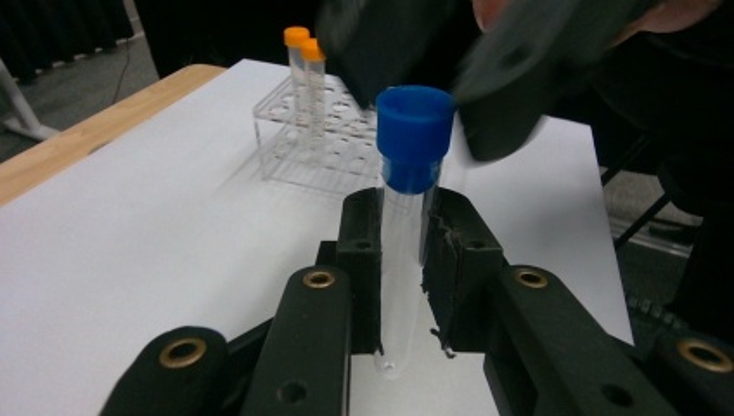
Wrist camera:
| farther from camera (the spot at pixel (75, 25) vs the blue-capped tube at (407, 208)) | The spot at pixel (75, 25) |
| depth at the spot at pixel (90, 110) | 166.5 centimetres |
| farther from lens, the spot at pixel (378, 377) or the spot at pixel (573, 70) | The spot at pixel (378, 377) |
| farther object (the spot at pixel (90, 130) | the spot at pixel (371, 241)) | The spot at pixel (90, 130) |
